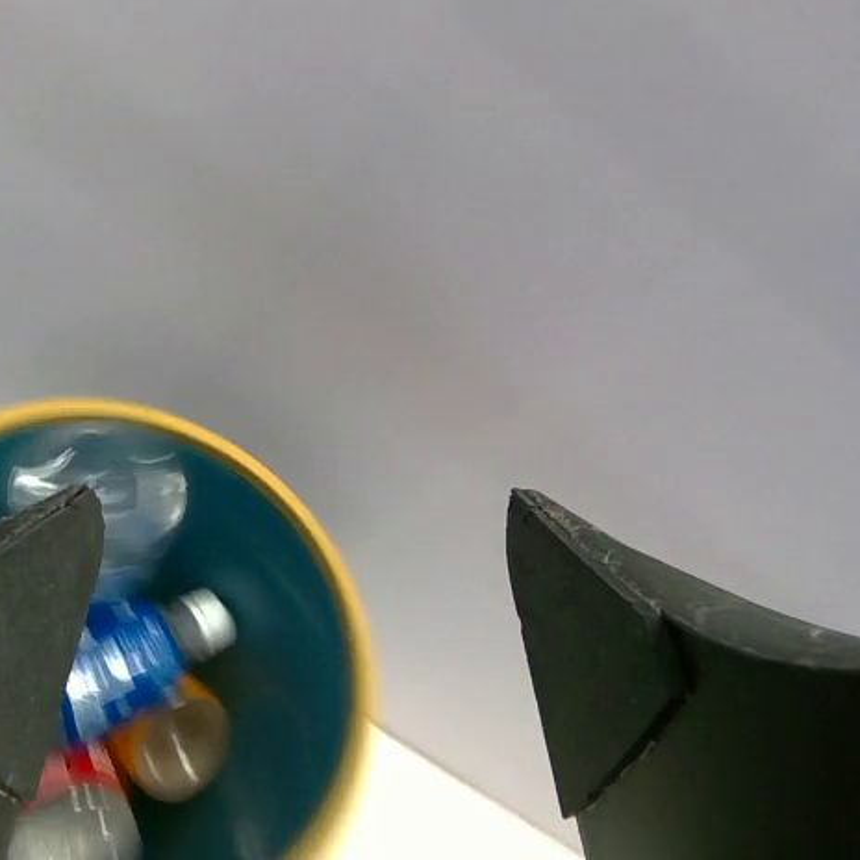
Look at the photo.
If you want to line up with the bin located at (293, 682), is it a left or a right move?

Left

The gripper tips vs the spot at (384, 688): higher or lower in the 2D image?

Higher

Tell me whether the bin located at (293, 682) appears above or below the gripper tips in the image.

Below

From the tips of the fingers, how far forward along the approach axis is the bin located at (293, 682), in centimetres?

~6.0 centimetres

